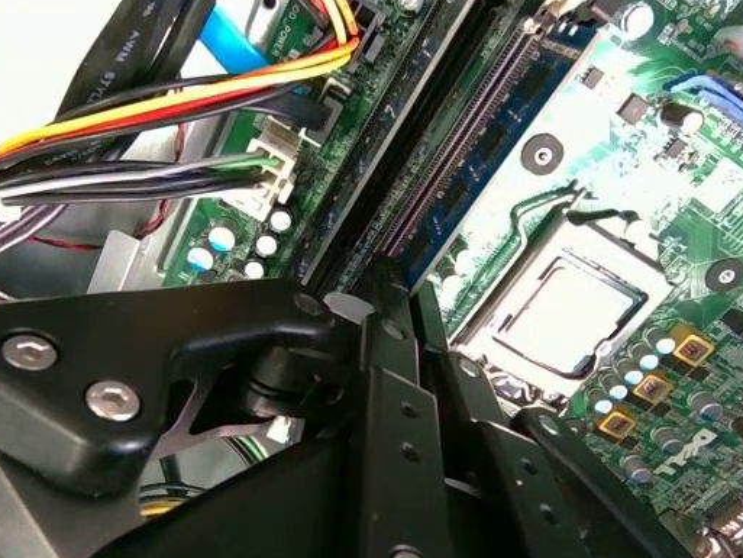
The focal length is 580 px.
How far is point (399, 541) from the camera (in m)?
0.068
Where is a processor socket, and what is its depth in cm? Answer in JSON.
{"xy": [580, 290], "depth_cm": 18.0}
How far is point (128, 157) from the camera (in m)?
0.176
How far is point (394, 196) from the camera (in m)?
0.166
